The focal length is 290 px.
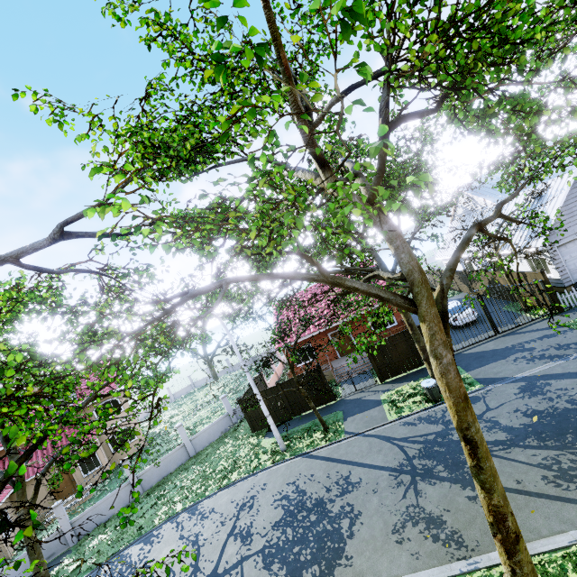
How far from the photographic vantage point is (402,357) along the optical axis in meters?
17.6

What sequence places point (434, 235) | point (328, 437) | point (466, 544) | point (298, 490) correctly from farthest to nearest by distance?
1. point (434, 235)
2. point (328, 437)
3. point (298, 490)
4. point (466, 544)

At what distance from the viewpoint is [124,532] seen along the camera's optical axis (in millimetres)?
15203

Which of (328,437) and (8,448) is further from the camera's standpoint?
(328,437)

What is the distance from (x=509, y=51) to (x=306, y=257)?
4.56m

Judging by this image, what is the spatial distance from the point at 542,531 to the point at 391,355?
10921 mm

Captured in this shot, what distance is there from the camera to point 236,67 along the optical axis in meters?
6.41

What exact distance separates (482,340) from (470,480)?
1016 centimetres

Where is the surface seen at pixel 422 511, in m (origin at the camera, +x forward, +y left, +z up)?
(8.76, -4.06, -6.77)

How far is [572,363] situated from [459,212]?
24429 millimetres

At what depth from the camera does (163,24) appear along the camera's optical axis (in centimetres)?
522

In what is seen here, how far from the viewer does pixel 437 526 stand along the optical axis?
26.7 feet

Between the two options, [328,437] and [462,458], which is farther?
[328,437]

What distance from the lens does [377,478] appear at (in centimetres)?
1085

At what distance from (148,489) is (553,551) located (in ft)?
68.2

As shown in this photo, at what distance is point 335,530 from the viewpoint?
9.52m

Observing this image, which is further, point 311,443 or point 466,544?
point 311,443

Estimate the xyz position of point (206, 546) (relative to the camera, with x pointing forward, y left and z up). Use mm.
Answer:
(11539, 3263, -10331)

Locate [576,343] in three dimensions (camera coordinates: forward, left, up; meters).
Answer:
(13.05, -13.03, -2.47)

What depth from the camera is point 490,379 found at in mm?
13445

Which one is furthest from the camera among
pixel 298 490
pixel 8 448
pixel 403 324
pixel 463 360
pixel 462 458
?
pixel 403 324

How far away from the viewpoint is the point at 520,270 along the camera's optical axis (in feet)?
69.2

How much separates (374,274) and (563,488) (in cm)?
755
